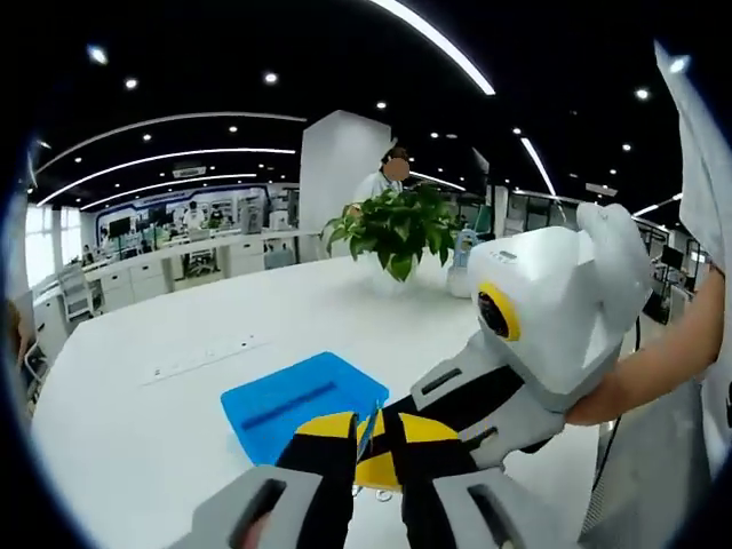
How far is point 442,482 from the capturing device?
0.06m

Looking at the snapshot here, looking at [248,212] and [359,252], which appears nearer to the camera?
[359,252]

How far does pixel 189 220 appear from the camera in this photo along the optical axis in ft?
11.56

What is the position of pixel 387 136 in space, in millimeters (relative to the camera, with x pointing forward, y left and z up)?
(3036, -132, 2361)

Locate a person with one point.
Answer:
(390, 170)

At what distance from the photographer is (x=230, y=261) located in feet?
7.12

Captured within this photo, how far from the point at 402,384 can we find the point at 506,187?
229.37 inches

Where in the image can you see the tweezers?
(366,438)

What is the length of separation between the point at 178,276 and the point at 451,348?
4.58 m

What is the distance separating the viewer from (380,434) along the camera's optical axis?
0.424ft

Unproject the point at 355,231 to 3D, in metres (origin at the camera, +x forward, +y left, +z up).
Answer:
(0.649, 0.064, 0.174)

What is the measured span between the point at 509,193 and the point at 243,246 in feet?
17.82

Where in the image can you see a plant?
[395, 229]

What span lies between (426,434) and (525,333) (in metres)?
0.06

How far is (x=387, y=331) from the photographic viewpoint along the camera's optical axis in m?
0.51

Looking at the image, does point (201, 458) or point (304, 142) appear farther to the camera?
point (304, 142)

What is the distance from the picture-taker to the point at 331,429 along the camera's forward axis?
8.7 centimetres

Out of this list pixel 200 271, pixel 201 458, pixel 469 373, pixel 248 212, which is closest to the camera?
pixel 469 373

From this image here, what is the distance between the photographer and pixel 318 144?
2748mm

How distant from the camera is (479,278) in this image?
9.3 centimetres
